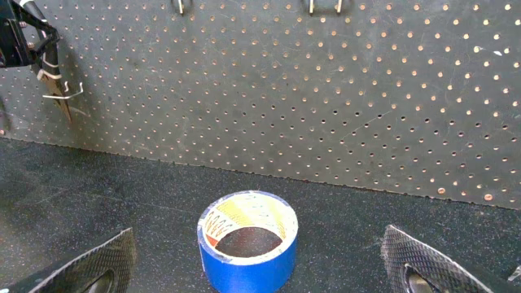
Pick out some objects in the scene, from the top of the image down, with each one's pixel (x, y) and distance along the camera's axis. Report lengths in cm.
1. black pegboard: [421, 98], 29.3 cm
2. blue tape roll: [267, 273], 22.0 cm

